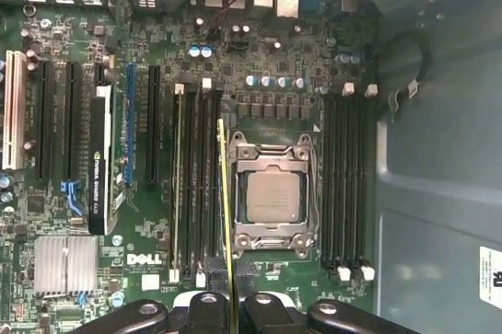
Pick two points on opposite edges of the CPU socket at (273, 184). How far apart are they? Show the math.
Actual span: about 8.3 cm
Opposite edges: (271, 145), (277, 248)
Span in pixels = sqrt((277 - 271)^2 + (248 - 145)^2) = 103 px
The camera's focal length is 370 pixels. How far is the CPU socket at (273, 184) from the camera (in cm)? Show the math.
Distance = focal length * actual span / span in pixels = 370 * 8.3 / 103 = 29.8 cm
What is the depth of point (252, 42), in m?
0.297
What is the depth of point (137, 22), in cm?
28.7
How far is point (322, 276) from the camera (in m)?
0.301
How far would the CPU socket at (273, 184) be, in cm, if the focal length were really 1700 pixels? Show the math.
Distance = focal length * actual span / span in pixels = 1700 * 8.3 / 103 = 137.0 cm
